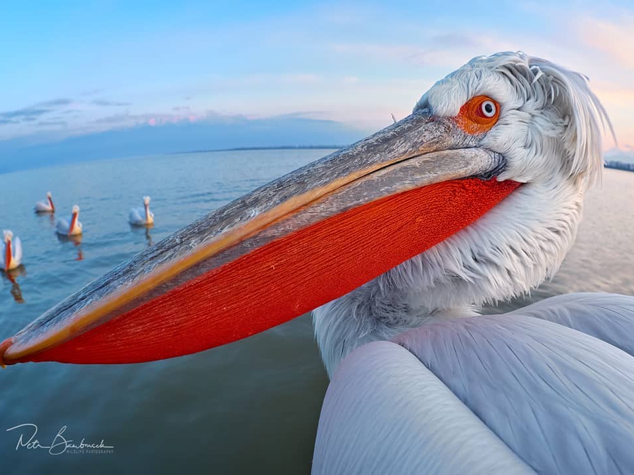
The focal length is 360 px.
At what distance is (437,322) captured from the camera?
4.83 feet

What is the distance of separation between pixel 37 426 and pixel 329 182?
2.89 metres

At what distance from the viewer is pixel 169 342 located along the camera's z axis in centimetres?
129

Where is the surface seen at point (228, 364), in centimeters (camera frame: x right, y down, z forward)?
(-74, 108, 313)

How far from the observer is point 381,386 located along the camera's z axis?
106 centimetres

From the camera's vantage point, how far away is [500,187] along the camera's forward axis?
153cm

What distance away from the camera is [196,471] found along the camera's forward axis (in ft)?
7.18

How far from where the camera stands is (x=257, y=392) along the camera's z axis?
2783 millimetres

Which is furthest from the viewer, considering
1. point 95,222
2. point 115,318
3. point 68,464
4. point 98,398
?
point 95,222

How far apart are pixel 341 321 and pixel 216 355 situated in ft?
6.32

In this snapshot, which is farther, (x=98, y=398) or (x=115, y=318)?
(x=98, y=398)

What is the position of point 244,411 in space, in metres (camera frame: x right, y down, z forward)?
(-0.51, 1.23, 2.59)

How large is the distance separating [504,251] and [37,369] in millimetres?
3860

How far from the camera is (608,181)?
55.8 ft

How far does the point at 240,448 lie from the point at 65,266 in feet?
17.8

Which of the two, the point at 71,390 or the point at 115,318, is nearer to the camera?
the point at 115,318

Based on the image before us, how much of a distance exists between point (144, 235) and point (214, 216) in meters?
7.28

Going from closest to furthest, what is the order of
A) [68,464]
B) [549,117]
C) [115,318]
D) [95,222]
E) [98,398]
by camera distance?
[115,318]
[549,117]
[68,464]
[98,398]
[95,222]

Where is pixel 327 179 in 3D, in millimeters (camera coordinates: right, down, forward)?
(38, -204, 1285)

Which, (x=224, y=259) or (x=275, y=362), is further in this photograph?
(x=275, y=362)

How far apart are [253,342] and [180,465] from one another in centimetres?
127

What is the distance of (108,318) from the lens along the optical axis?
1.17 m

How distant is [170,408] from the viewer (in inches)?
106
